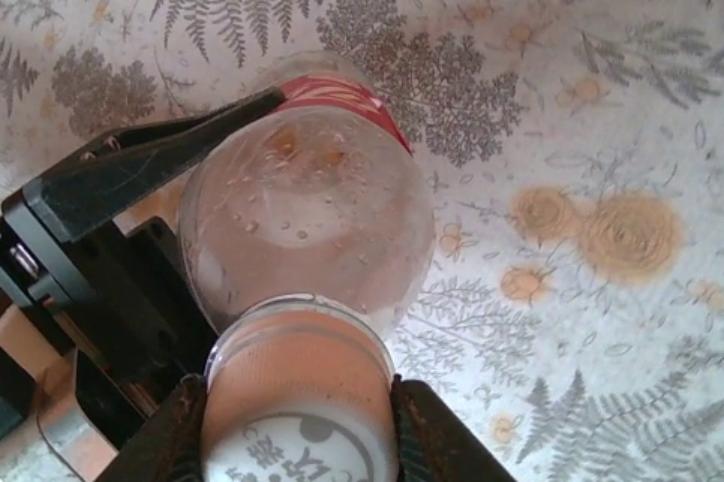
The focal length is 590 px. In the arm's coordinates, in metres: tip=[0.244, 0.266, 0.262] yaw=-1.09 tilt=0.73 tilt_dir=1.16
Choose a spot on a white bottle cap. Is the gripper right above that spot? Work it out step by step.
White bottle cap: at (297, 445)
Going straight down, the gripper lands at: (296, 413)
Error right in the picture ~ 0.006 m
Error up in the picture ~ -0.002 m
Picture right, in the arm's axes = (cos(yaw), sin(yaw)) = (cos(-1.09), sin(-1.09)) = (0.462, -0.887)
Picture up, in the arm's axes = (-sin(yaw), cos(yaw)) = (0.887, 0.462)
Move = error right * picture right + error up * picture up = 0.006 * (0.462, -0.887) + (-0.002) * (0.887, 0.462) = (0.001, -0.006) m
New position = tip + move = (0.244, 0.266) + (0.001, -0.006) = (0.245, 0.260) m
Length of the move = sqrt(0.001**2 + (-0.006)**2) = 0.006 m
Lined up (within 0.02 m)? 0.006 < 0.02, so yes
